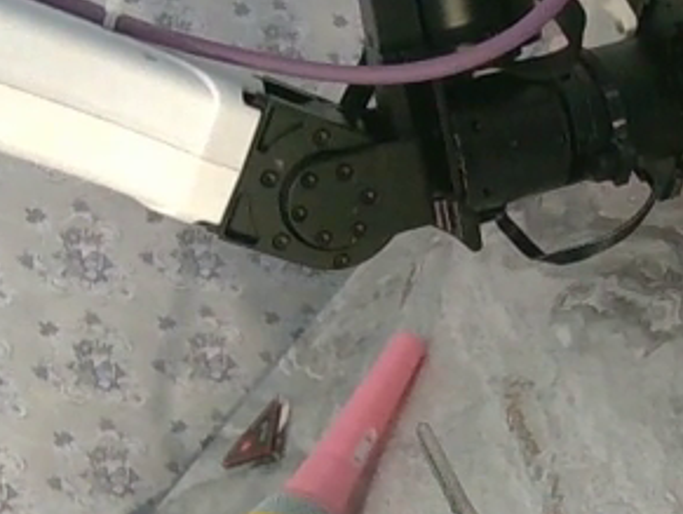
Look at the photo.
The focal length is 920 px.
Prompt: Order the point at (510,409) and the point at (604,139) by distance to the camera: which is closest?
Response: The point at (604,139).

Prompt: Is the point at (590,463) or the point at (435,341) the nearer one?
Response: The point at (590,463).

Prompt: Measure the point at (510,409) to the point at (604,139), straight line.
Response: 17 centimeters.

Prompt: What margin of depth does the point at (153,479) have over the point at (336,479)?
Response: 28 centimeters.

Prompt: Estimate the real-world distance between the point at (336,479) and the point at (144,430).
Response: 31 centimeters.

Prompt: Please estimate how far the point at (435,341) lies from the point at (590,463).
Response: 20 centimeters.

